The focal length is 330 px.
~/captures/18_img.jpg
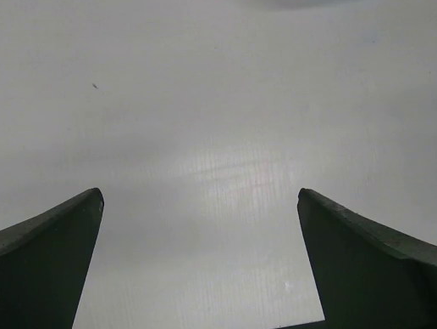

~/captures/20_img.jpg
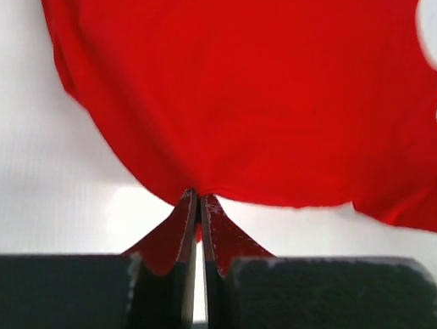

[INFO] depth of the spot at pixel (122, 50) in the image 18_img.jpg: 34.1 centimeters.
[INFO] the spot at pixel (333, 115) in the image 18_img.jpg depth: 37.4 centimeters.
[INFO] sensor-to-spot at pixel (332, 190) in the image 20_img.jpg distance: 41.4 centimeters.
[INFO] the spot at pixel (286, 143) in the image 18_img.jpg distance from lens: 36.4 centimeters.
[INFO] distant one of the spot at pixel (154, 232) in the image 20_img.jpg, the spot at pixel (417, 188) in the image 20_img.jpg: The spot at pixel (417, 188) in the image 20_img.jpg.
